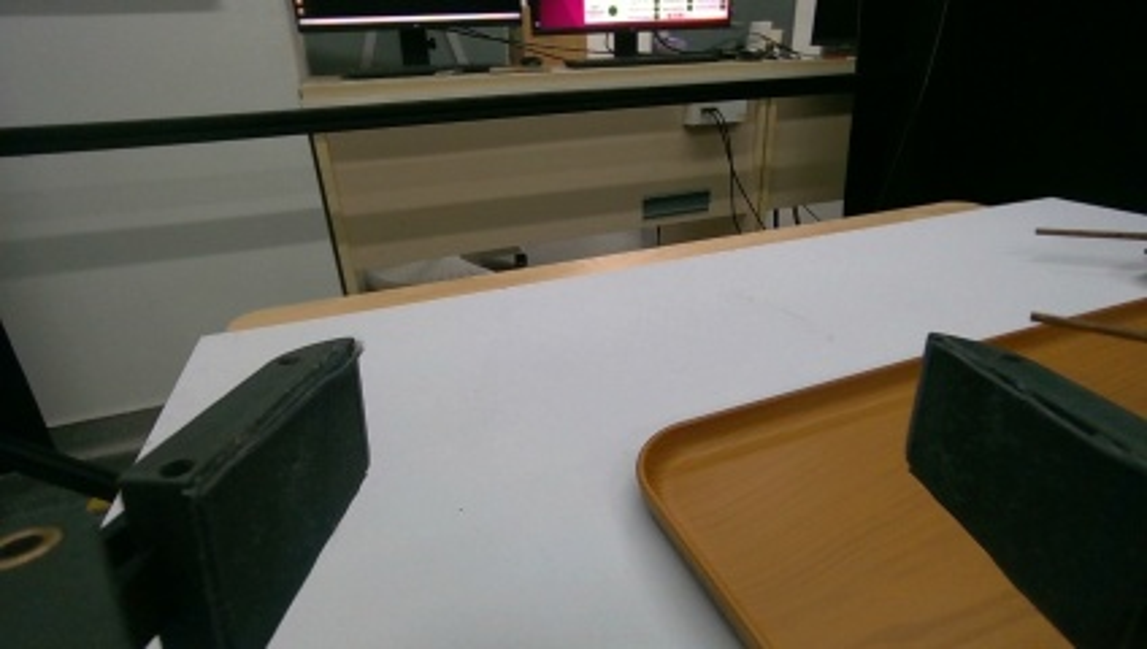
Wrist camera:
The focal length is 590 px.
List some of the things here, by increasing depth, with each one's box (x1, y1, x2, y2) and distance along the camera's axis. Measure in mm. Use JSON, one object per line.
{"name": "brown wooden tray", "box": [638, 327, 1147, 649], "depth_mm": 214}
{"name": "white power outlet", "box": [684, 100, 749, 127], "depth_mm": 1531}

